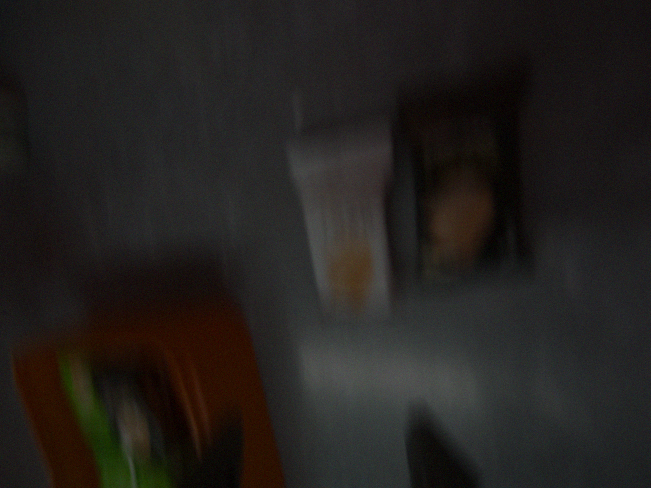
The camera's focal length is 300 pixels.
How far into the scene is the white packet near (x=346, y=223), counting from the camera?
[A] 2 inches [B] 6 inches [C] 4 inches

B

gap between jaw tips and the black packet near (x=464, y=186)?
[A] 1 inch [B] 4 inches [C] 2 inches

B

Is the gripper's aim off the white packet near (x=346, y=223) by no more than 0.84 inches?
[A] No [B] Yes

A

